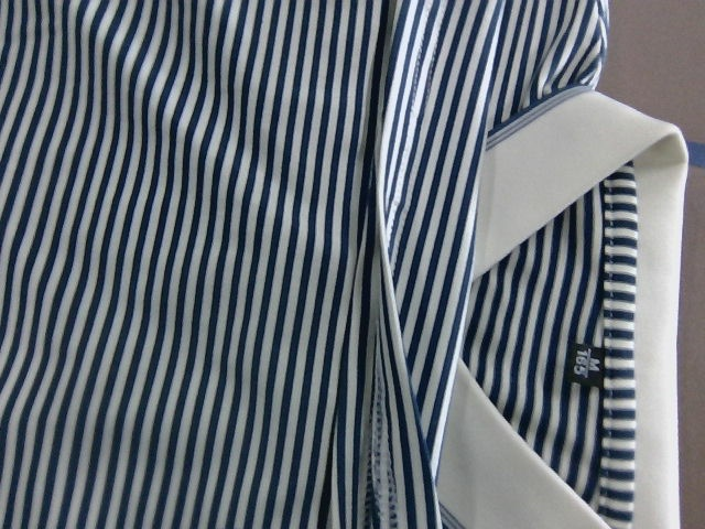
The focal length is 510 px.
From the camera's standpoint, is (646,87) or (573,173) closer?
(573,173)

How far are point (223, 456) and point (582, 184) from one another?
16.3 centimetres

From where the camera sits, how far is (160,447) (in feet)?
0.584

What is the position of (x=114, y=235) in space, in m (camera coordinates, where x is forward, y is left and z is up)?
(0.185, 0.087, 0.010)

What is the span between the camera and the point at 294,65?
197 mm

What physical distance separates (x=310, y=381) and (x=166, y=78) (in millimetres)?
126

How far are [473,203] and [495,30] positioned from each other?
70mm

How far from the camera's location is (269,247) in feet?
0.606

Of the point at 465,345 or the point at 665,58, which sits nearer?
the point at 465,345

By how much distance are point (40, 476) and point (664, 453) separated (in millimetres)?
217

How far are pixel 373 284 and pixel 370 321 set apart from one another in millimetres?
13

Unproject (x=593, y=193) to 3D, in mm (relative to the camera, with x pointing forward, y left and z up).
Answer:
(194, -91, 26)

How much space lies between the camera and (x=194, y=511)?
17.7 centimetres

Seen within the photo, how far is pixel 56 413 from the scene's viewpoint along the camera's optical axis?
176 millimetres

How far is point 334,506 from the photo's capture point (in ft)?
0.567

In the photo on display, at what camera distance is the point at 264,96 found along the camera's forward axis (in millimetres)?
193

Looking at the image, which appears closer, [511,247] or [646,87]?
[511,247]

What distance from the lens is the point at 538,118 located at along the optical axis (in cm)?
19.7

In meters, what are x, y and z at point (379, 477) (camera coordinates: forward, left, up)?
(0.173, -0.009, -0.073)

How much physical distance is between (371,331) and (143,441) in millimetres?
88

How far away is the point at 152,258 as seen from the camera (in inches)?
7.29
